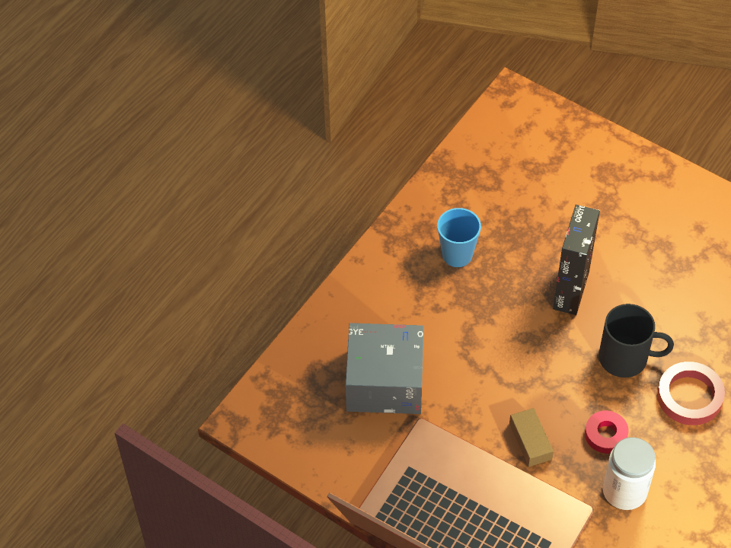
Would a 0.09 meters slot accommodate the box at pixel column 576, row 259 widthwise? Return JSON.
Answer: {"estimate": true}
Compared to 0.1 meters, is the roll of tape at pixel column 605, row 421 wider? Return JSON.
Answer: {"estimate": false}
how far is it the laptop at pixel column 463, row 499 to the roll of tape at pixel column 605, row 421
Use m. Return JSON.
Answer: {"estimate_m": 0.28}
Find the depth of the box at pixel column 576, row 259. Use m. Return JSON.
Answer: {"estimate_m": 2.85}
